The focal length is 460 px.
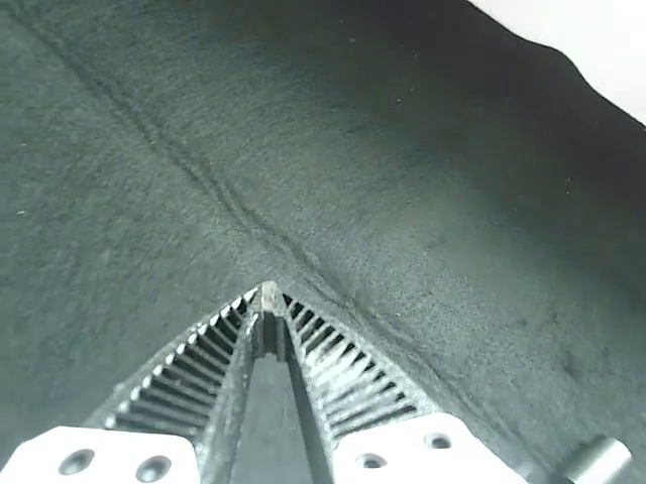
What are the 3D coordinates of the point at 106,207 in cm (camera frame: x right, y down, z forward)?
(-9.7, -1.3, 21.5)

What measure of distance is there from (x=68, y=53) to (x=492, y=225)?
0.833 ft

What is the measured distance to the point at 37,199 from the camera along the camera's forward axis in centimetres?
20.9

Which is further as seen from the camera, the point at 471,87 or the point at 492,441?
the point at 471,87

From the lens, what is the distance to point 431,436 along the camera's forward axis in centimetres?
7.9

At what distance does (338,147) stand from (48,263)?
0.154 metres

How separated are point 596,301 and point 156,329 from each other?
0.761 feet

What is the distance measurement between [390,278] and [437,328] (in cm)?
3.3

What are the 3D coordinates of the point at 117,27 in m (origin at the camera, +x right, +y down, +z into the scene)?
(-0.113, -0.120, 0.265)

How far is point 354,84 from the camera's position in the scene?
0.283 m

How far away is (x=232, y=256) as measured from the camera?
0.720 feet

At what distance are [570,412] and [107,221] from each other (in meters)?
0.240

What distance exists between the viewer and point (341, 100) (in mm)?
275

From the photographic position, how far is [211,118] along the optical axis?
0.824ft

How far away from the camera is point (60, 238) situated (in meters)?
0.203

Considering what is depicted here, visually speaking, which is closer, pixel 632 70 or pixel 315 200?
pixel 315 200

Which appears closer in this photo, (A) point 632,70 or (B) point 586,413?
(B) point 586,413

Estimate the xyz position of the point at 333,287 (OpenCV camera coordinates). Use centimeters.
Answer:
(1.0, 2.6, 22.4)

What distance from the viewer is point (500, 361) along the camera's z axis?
22.8 centimetres

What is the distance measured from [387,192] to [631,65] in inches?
9.52

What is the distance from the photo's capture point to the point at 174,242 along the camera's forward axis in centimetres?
21.5
